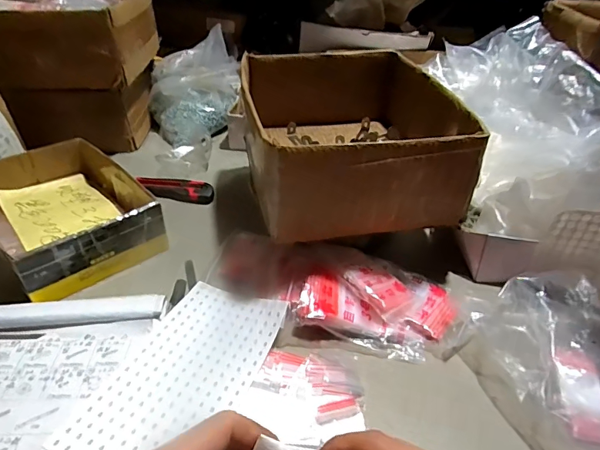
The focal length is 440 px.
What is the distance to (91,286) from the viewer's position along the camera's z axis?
52.7 centimetres

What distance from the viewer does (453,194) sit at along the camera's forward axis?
49.6cm

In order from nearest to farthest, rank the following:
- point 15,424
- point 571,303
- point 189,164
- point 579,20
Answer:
1. point 15,424
2. point 571,303
3. point 579,20
4. point 189,164

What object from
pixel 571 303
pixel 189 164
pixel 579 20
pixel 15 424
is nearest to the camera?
pixel 15 424

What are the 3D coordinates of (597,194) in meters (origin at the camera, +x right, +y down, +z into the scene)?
(0.329, -0.034, 0.478)

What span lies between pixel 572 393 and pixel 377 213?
25.7 cm

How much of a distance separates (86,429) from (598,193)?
0.56m

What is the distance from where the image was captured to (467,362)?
0.46 m

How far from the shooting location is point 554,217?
0.47m

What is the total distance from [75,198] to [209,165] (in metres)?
0.22

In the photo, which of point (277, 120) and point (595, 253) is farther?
point (277, 120)

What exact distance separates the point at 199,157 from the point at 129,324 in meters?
0.39

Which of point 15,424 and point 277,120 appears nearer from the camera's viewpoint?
point 15,424

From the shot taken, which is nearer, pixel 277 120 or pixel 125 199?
pixel 125 199

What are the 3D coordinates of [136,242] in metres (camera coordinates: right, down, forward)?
(-0.205, 0.022, 0.550)

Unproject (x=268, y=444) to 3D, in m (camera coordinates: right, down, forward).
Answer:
(-0.019, 0.134, 0.267)

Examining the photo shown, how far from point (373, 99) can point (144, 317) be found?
0.48 m

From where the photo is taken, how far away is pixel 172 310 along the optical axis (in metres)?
0.48

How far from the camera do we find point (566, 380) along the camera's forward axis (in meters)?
0.42

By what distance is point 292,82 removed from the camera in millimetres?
686

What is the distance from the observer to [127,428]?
0.38 metres

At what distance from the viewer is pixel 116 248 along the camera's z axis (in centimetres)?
53.4

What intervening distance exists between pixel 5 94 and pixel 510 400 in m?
0.80
